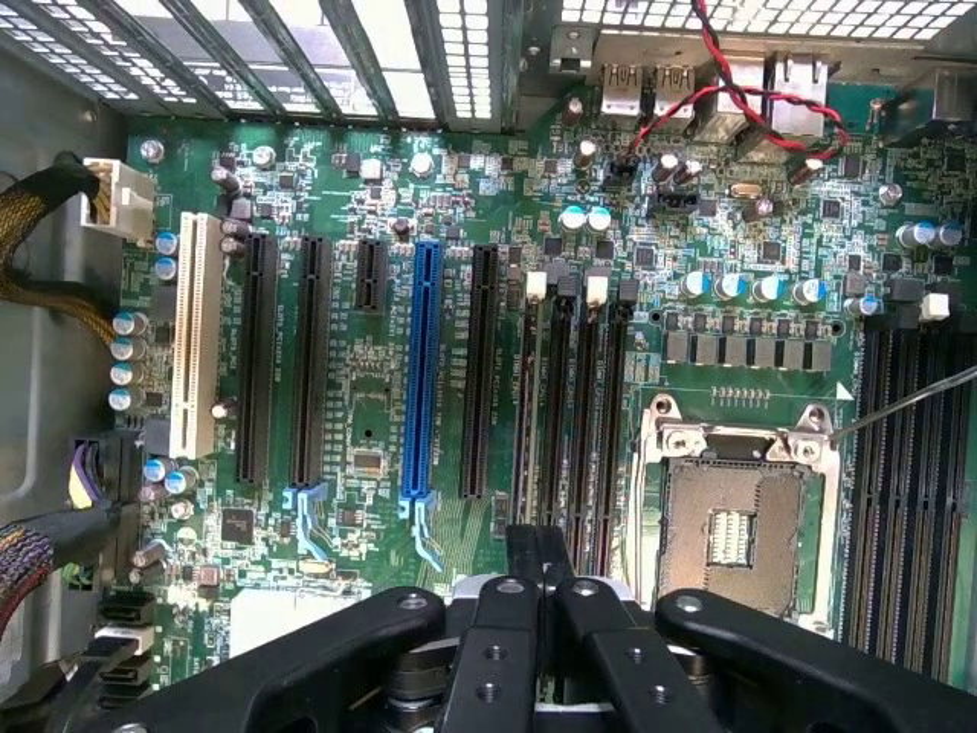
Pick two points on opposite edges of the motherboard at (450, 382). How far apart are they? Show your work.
True size ≈ 27.5 cm
Endpoints: (112, 402), (878, 357)
Apparent size = √((878 − 112)² + (402 − 357)²) = 767 px
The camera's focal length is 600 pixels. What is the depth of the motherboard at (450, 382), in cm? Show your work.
Depth = focal length × true size / apparent size = 600 × 27.5 / 767 = 21.5 cm
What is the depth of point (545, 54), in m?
0.20
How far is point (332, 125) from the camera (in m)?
0.22
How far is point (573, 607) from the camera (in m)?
0.11
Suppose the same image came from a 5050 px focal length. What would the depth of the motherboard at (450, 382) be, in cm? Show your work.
Depth = focal length × true size / apparent size = 5050 × 27.5 / 767 = 181.1 cm
